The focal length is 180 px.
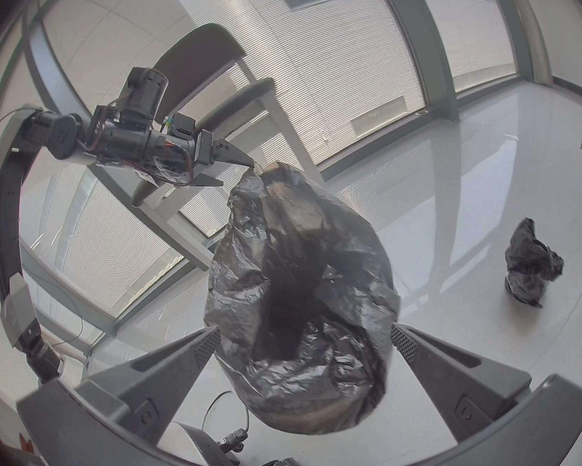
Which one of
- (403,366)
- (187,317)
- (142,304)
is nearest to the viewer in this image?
(403,366)

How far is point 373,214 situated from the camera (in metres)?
0.534

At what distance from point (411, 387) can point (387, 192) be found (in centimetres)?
56.0

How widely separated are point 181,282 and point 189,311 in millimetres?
281

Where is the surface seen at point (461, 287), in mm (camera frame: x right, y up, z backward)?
(347, -109, -265)

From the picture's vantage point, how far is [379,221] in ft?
1.646

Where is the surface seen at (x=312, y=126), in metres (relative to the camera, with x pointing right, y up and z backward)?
(0.092, 0.484, -0.745)

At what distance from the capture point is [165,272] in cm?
99.7

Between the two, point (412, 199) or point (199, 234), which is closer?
point (412, 199)

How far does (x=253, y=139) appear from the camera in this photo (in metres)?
0.296

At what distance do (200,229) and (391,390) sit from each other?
1004 millimetres

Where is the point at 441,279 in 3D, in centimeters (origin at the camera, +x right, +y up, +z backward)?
(32.2, -9.7, -30.2)

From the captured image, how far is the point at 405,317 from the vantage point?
0.992 ft

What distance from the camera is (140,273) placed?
0.951 m

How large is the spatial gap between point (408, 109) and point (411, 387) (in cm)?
114.2

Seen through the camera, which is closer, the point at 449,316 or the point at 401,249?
the point at 449,316

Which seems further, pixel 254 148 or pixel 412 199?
pixel 412 199

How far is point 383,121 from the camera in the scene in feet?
2.503

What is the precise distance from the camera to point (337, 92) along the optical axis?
669mm

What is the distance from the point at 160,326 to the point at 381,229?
3.642 feet

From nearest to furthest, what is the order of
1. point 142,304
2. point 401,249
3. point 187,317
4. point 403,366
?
1. point 403,366
2. point 401,249
3. point 187,317
4. point 142,304

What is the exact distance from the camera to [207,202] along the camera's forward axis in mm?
849

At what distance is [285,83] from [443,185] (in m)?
0.713
